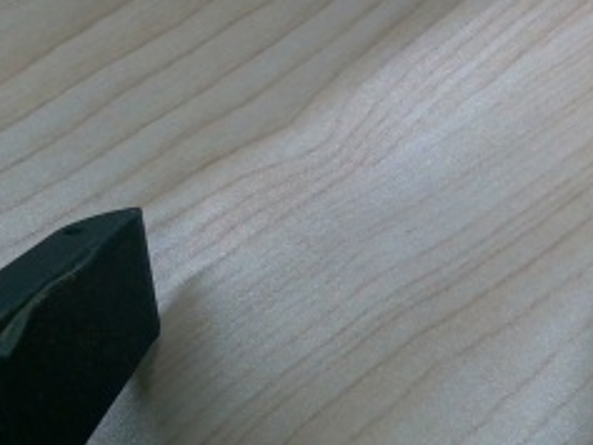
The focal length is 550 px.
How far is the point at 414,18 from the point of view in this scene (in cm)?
12.9

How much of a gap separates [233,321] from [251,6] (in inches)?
3.10

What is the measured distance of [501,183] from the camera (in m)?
0.108

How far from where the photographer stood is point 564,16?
123mm

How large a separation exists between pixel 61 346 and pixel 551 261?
83mm

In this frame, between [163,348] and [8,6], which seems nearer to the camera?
[163,348]

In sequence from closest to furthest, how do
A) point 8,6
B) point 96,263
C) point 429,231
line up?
point 96,263
point 429,231
point 8,6

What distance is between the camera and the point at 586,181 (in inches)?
4.14

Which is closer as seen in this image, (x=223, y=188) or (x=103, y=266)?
(x=103, y=266)

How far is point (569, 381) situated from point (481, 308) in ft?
0.065

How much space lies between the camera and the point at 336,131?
118 mm

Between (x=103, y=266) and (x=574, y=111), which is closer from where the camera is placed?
(x=103, y=266)

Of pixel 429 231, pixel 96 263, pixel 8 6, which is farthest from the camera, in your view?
pixel 8 6

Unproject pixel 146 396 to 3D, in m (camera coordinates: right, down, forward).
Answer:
(-0.026, 0.031, 0.100)

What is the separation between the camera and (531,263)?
100 millimetres

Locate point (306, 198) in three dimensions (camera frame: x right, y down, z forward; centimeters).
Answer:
(0.2, -0.5, 11.2)

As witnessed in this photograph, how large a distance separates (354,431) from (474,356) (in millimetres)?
25

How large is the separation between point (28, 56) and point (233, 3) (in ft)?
0.163

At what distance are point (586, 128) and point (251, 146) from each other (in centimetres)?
7.3

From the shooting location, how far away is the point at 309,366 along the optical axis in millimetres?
98

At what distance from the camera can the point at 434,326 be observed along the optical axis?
0.098 m

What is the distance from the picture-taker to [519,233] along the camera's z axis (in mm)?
103

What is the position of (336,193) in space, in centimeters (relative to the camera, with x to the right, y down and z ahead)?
(0.8, -0.6, 11.2)
